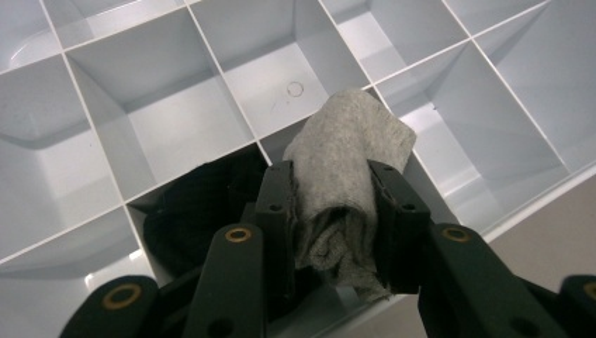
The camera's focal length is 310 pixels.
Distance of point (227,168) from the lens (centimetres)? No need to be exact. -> About 13 cm
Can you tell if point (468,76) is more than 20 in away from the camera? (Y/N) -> N
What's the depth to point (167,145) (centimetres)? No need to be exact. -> About 19 cm
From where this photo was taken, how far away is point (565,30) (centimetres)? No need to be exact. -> About 17 cm
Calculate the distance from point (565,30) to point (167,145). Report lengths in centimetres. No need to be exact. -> About 24 cm
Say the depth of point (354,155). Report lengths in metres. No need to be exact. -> About 0.09 m
